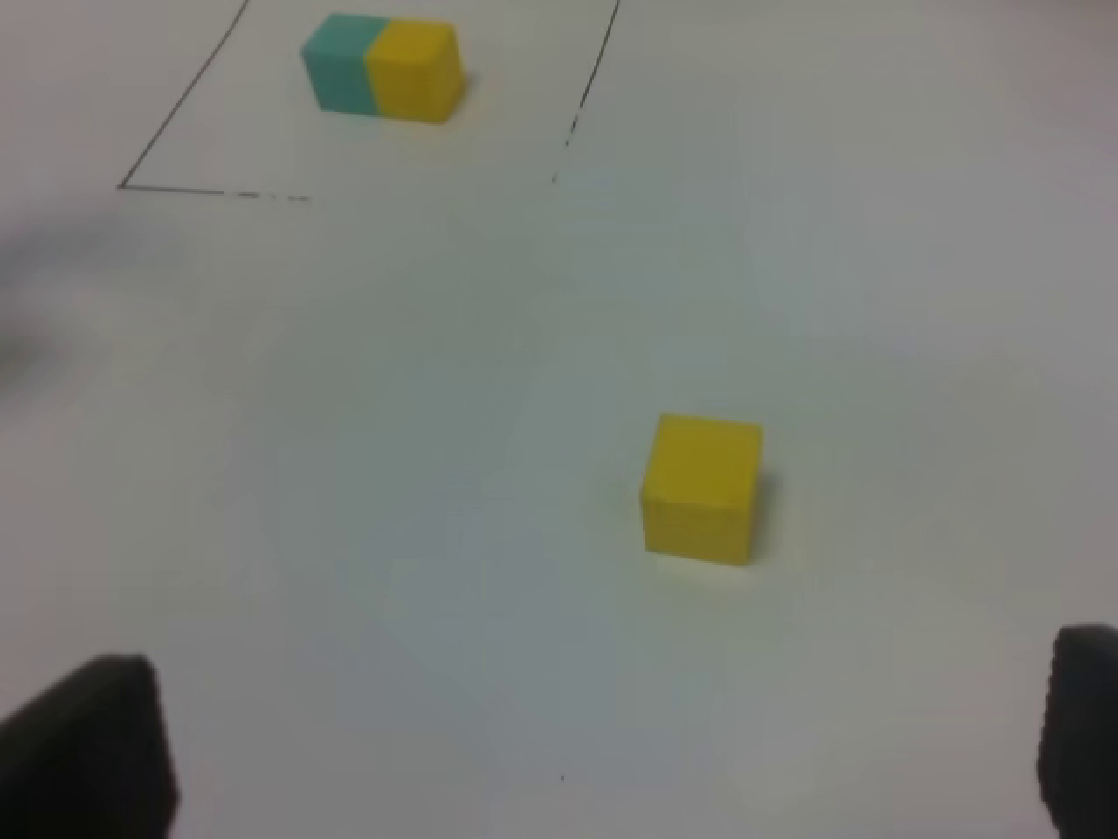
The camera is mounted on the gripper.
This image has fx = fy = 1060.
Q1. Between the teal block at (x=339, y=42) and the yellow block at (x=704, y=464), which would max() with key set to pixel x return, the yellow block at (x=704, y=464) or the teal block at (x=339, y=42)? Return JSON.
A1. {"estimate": "the yellow block"}

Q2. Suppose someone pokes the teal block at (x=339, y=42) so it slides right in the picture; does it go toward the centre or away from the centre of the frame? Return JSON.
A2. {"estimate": "toward the centre"}

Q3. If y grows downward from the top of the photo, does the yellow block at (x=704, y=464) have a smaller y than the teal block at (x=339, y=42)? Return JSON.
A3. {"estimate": "no"}

